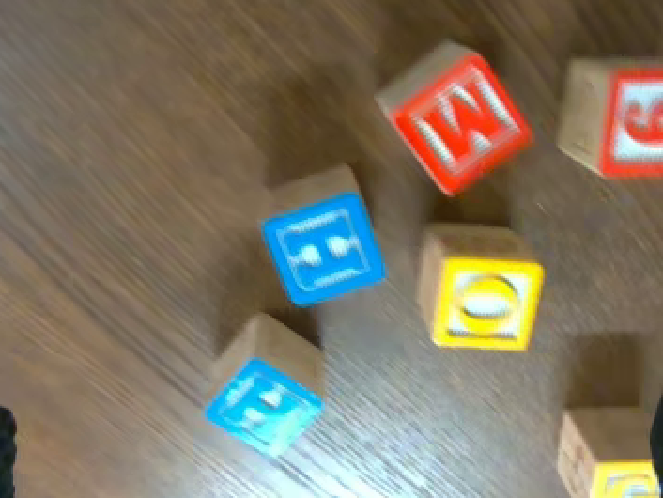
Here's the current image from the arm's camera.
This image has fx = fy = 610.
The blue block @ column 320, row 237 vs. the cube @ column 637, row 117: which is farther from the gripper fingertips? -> The cube
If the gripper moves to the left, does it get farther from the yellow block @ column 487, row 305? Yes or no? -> Yes
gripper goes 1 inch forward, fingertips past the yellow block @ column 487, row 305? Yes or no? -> No
